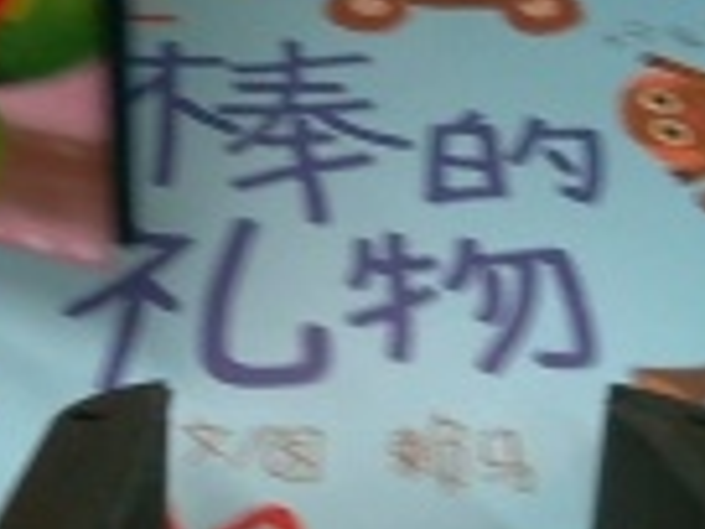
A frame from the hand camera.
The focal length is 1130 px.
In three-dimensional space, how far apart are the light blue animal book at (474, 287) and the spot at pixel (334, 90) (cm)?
Roughly 4.1 cm.
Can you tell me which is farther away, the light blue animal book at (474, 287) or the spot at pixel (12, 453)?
The light blue animal book at (474, 287).
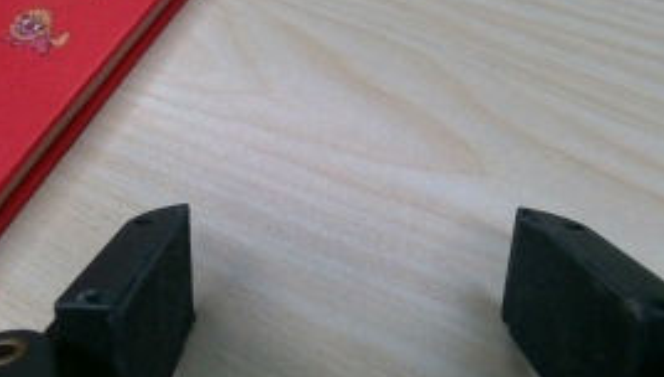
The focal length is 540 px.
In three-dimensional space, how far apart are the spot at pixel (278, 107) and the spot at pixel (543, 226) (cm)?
Roughly 7.2 cm.
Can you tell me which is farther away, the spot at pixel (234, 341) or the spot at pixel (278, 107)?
The spot at pixel (278, 107).
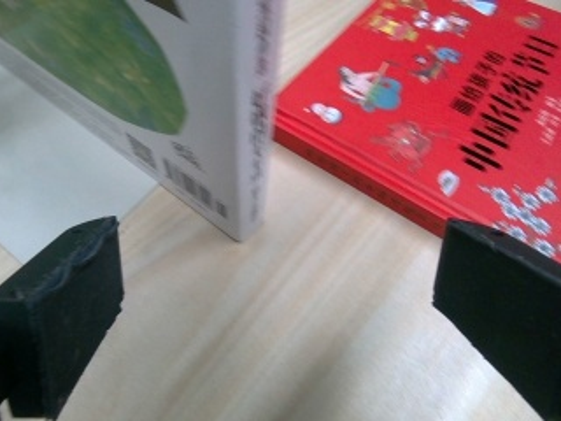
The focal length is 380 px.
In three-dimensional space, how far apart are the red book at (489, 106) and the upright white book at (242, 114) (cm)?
Roughly 14.6 cm.
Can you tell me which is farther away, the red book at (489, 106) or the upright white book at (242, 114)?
The red book.
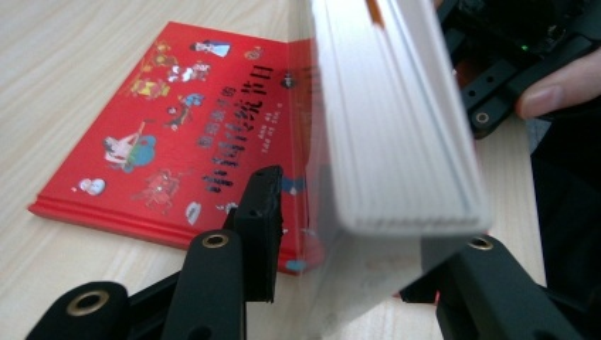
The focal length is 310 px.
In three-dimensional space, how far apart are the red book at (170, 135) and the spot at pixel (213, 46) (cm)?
Roughly 9.1 cm.
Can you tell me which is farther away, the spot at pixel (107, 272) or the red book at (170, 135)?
The red book at (170, 135).
